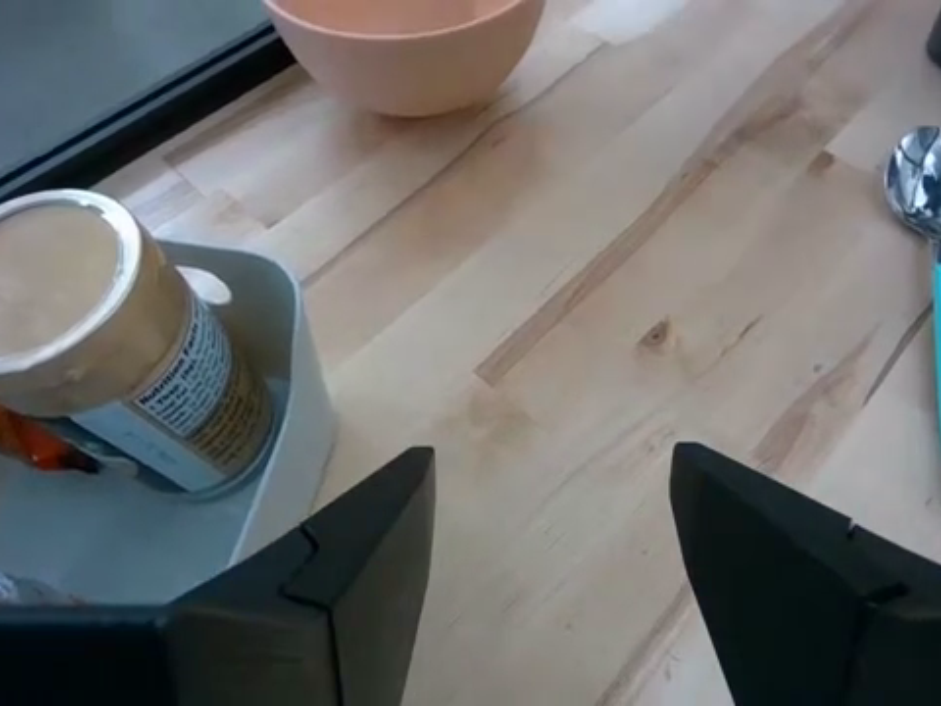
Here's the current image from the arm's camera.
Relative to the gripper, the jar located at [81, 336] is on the left.
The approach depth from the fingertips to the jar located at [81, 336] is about 4.6 cm.
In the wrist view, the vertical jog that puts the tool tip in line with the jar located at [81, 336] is 0.9 cm up.
